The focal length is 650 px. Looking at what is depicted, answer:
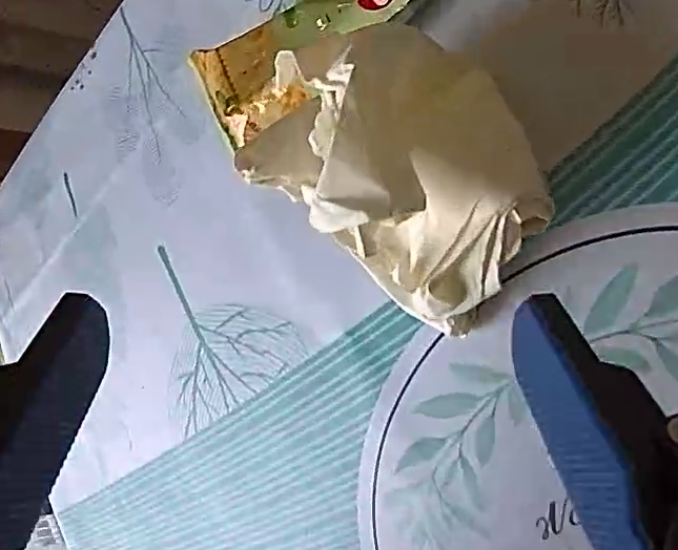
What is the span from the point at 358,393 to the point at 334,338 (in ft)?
0.078

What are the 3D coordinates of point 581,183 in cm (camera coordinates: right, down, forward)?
(7.5, -2.6, 18.9)

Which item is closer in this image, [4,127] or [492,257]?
[492,257]

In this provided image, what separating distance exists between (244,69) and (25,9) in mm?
663

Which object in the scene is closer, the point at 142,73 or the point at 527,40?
the point at 527,40

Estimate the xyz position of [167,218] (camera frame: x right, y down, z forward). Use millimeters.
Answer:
(-85, -26, 315)

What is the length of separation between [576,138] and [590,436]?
12.8 centimetres

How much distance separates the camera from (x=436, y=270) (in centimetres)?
19.1

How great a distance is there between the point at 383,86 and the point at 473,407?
0.113 metres

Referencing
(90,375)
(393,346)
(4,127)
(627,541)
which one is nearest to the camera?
(627,541)

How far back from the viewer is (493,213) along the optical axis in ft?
0.578

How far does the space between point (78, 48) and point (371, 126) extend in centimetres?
76.9

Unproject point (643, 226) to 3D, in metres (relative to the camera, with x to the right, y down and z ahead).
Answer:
(0.091, -0.011, 0.178)

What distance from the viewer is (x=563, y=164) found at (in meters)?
0.193

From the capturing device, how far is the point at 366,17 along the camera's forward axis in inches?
8.56

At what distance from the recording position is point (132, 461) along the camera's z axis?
1.127 feet

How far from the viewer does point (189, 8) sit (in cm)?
30.3

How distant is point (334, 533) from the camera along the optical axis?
257 mm

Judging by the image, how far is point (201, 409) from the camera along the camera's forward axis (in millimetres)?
304

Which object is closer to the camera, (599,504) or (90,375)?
(599,504)

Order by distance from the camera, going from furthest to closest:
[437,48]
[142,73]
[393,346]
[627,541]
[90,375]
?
[142,73] → [393,346] → [437,48] → [90,375] → [627,541]

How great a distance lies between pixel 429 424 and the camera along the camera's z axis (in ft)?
0.748

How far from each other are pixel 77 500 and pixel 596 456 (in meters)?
0.386
